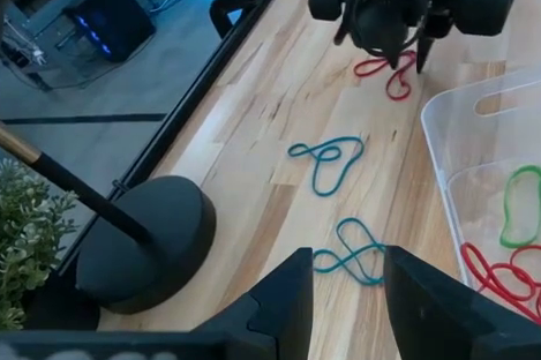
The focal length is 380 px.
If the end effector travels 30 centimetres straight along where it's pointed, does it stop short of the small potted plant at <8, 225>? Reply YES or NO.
NO.

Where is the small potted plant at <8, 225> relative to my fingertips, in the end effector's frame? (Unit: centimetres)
Left 23.3 centimetres, down 5.3 centimetres and forward 14.6 centimetres.

